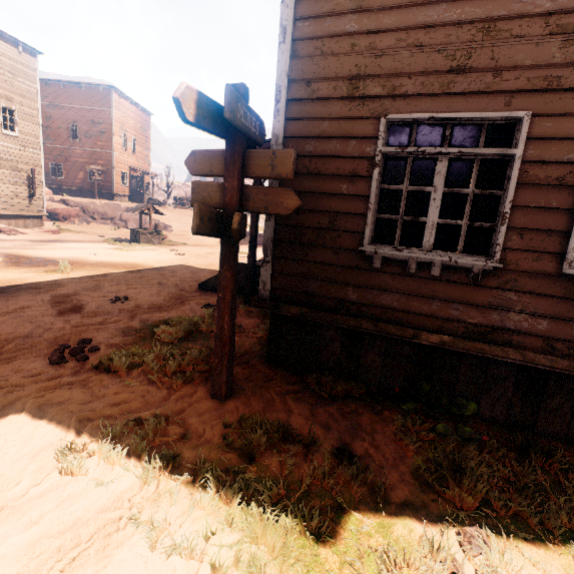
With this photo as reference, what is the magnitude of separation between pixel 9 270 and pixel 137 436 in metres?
9.15

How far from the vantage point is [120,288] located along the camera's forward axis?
334 inches

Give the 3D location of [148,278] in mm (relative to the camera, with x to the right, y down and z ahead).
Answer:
(-4165, -241, 9833)

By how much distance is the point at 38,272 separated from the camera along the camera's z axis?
9.28 meters

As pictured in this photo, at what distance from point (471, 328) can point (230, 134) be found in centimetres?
325

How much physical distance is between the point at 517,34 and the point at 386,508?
172 inches

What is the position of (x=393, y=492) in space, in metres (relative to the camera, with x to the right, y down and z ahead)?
(0.85, 1.63, 2.53)

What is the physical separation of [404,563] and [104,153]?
1590 inches

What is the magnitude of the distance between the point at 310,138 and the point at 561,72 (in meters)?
2.49

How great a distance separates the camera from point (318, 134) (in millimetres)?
3831

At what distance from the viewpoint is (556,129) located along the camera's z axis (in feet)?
9.68

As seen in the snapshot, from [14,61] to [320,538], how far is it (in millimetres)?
28497

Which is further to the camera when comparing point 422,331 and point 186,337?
point 186,337

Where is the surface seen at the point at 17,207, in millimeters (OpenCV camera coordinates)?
(-17187, -5056, 21056)

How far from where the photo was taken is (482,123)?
3227mm

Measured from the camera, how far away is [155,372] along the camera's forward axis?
13.0 feet

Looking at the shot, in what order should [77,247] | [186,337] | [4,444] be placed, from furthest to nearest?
[77,247], [186,337], [4,444]

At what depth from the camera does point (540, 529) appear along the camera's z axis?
7.48 ft

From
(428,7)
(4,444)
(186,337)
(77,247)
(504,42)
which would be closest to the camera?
(4,444)

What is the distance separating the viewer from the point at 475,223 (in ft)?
11.1

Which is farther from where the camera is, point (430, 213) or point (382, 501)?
point (430, 213)

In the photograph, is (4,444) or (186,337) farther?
(186,337)

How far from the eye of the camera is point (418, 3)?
3234 millimetres
